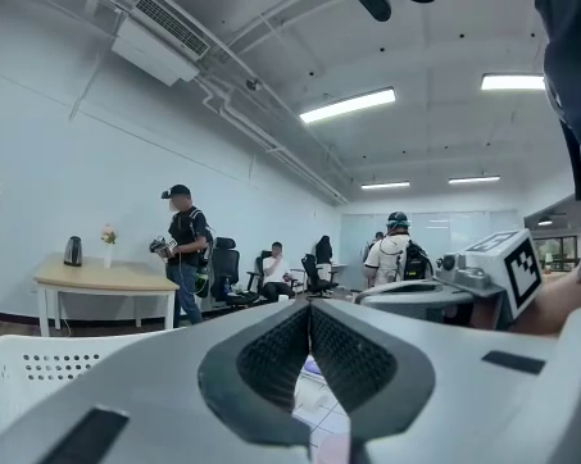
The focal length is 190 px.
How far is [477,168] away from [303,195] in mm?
4967

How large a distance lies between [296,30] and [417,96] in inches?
87.67

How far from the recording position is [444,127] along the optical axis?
292.0cm

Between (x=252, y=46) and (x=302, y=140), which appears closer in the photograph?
(x=252, y=46)

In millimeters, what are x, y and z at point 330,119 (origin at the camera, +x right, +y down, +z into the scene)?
(781, -2242, 3397)

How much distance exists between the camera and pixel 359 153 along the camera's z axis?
182.40 inches

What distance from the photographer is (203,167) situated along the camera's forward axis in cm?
260.2

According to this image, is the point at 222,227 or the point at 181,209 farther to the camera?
the point at 222,227

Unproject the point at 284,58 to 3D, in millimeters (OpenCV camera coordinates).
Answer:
(-138, -2413, 2056)

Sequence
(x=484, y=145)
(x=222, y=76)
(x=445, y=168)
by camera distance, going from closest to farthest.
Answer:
1. (x=222, y=76)
2. (x=484, y=145)
3. (x=445, y=168)

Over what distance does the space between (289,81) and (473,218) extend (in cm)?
530.8

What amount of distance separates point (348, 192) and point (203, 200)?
4.648m

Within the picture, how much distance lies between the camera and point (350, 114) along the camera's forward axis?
3.152m

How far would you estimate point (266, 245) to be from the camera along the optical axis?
3.779 metres

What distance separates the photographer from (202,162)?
2576 mm

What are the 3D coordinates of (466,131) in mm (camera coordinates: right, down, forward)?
(3763, -2033, 2813)

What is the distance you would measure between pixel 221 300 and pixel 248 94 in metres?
3.061

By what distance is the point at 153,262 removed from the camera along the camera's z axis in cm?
215.9

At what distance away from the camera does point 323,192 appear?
18.925 ft

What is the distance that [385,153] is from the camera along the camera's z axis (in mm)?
4449

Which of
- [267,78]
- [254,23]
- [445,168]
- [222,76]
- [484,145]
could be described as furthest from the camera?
[445,168]

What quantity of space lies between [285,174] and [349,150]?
1.903 m

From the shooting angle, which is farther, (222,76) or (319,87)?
(319,87)
